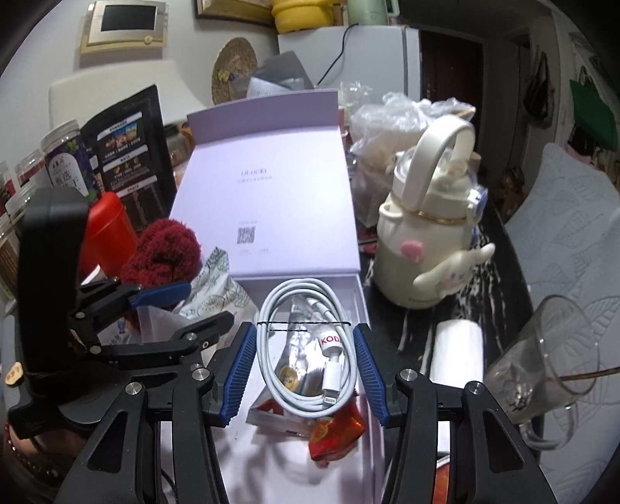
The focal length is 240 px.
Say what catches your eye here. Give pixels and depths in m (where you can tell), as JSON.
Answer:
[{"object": "open lilac gift box", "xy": [360, 294], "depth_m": 0.202}, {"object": "coiled white charging cable", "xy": [306, 348]}]

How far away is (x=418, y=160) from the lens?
14.3cm

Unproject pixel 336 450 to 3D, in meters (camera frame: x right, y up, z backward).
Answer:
(0.021, -0.122, -0.121)

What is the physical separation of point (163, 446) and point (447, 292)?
0.303 m

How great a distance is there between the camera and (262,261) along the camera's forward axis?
0.229 meters

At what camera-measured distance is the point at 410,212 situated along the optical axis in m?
0.179

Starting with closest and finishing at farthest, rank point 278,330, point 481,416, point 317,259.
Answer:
point 481,416 < point 278,330 < point 317,259

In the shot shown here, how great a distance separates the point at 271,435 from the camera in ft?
0.533

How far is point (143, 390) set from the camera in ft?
0.203

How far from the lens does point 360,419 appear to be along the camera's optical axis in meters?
0.137

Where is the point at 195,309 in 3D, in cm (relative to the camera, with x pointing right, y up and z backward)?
(-9.4, -3.9, -18.9)

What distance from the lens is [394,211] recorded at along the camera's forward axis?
0.194 metres

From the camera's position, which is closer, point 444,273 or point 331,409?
point 331,409

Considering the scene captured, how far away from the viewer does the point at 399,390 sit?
0.238 feet

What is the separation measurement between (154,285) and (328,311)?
0.153 metres

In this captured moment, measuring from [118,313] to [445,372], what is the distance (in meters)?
0.271

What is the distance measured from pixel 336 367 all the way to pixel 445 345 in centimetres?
14.5

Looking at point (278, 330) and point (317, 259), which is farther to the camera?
point (317, 259)
